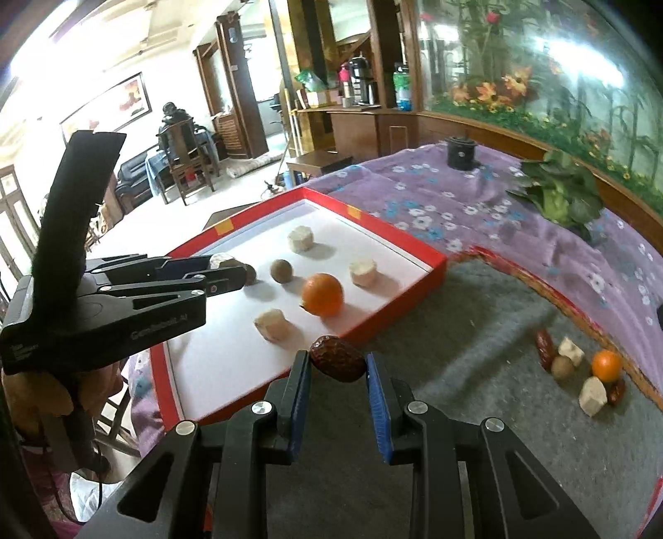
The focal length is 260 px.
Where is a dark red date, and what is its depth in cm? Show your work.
Location: (338, 358)
Endpoints: (329, 376), (347, 341)
Span in the image = √((347 - 329)² + (376 - 341)²) = 39 px
True span ≈ 1.9 cm
Depth = focal length × true span / span in the image = 260 × 1.9 / 39 = 12.7 cm
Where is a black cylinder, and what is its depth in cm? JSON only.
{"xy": [460, 153], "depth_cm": 41.2}
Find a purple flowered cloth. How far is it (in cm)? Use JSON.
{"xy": [435, 199], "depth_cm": 35.6}
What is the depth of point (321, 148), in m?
2.002
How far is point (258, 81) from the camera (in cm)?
295.2
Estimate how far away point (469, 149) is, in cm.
40.3
